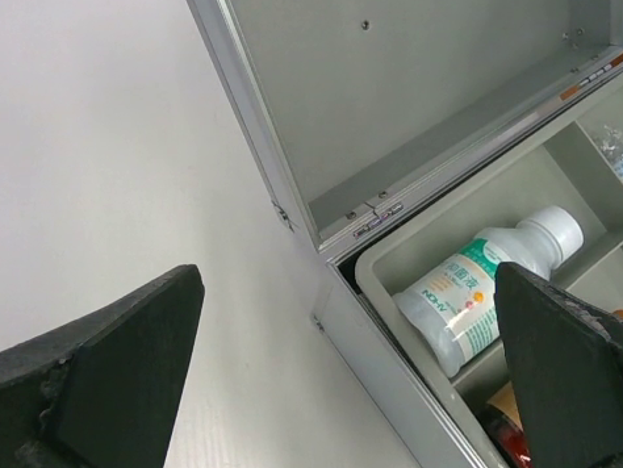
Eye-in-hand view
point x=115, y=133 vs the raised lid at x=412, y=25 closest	the raised lid at x=412, y=25
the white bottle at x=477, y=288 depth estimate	23.5 cm
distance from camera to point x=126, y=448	10.4 cm
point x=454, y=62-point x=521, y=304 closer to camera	point x=521, y=304
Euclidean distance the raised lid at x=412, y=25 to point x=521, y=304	19.4 cm
